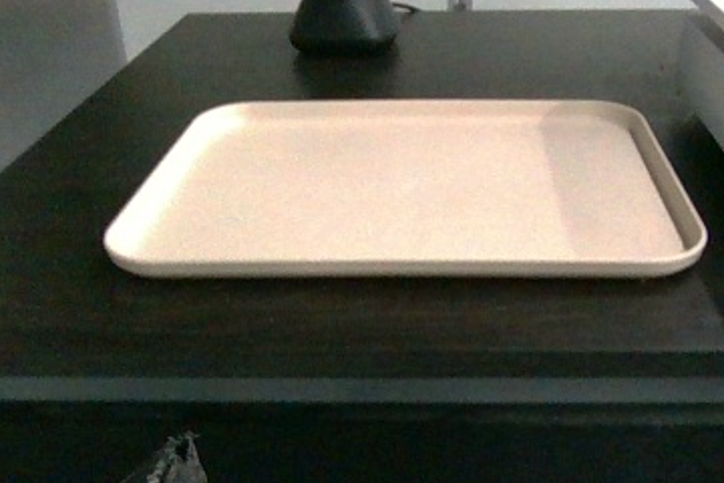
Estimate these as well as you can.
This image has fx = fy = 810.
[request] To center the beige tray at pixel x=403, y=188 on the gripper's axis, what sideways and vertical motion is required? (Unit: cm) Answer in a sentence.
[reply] The in-plane displacement from the gripper axis to the beige tray at pixel x=403, y=188 amounts to 3.4 cm to the left and 13.2 cm down.
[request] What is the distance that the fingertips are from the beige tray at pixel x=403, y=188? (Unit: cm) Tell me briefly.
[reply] Around 38.5 cm to the beige tray at pixel x=403, y=188.
